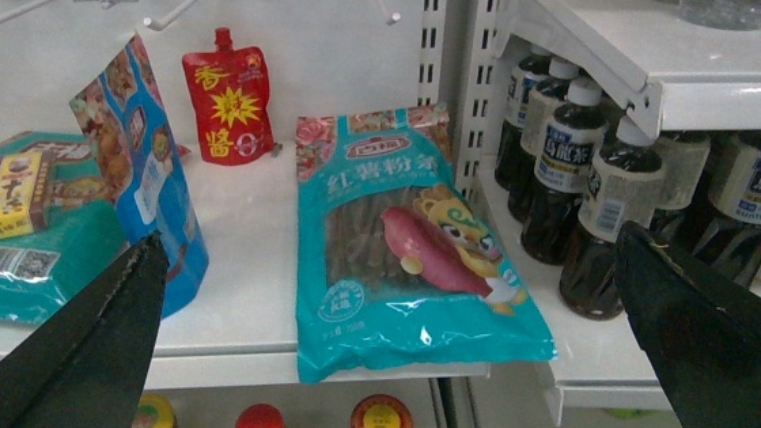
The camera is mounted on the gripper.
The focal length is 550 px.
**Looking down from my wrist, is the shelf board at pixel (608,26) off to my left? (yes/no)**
no

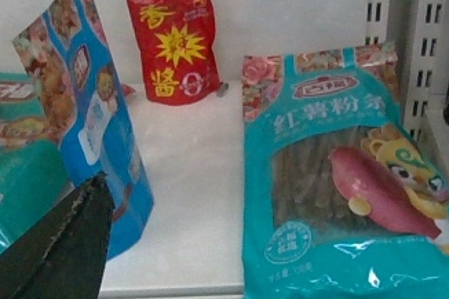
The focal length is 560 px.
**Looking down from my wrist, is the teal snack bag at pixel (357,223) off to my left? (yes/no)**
no

